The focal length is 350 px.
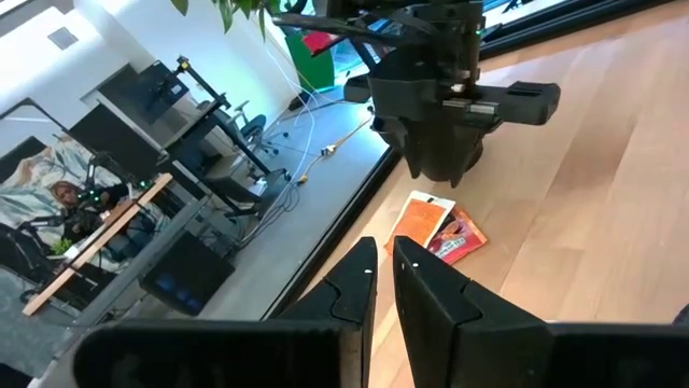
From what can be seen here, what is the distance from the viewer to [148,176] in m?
2.980

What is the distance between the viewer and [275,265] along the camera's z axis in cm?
226.0

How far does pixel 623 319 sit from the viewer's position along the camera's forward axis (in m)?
0.217

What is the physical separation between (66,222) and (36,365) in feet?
4.272

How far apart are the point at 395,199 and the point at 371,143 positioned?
91.11 inches

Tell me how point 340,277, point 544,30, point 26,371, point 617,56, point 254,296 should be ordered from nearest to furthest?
point 340,277 → point 617,56 → point 544,30 → point 254,296 → point 26,371

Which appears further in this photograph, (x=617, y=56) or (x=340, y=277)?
(x=617, y=56)

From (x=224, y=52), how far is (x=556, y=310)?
4245 mm

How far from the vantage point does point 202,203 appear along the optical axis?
116.02 inches

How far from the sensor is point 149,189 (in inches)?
104.09

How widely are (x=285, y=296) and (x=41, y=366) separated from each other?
149.32 inches

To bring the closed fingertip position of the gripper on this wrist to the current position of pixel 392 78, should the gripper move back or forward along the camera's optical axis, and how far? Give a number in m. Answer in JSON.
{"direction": "forward", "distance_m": 0.152}

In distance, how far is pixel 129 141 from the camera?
303.4 cm

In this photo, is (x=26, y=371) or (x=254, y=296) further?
(x=26, y=371)

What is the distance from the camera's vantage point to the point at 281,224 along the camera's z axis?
2658 mm

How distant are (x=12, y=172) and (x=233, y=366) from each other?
4002mm

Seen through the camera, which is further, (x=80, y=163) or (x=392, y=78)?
(x=80, y=163)

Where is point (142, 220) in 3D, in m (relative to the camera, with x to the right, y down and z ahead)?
(-1.683, 0.190, 2.845)

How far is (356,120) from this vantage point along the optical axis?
329.2 centimetres

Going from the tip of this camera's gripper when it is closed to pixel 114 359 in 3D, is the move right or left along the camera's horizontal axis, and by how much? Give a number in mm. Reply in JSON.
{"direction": "left", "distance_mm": 34}

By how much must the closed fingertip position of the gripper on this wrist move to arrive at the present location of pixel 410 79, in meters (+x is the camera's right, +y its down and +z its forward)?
(0.036, -0.106, 0.146)

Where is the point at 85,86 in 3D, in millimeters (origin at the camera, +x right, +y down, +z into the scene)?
(-2552, -1075, 3361)

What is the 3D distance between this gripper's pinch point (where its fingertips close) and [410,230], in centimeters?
28.4

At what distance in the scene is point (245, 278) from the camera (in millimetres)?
2388

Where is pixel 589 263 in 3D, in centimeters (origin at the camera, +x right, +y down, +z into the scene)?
(17.8, 4.9, 25.4)

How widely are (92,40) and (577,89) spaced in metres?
4.322

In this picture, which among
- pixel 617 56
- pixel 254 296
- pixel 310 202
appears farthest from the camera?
pixel 310 202
